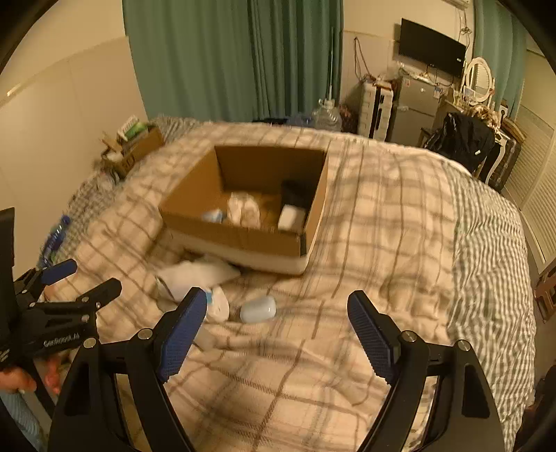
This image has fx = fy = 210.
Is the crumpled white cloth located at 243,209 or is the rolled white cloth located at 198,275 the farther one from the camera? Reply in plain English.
the crumpled white cloth
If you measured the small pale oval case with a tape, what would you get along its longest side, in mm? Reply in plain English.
Probably 52 millimeters.
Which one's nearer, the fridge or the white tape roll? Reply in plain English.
Should be the white tape roll.
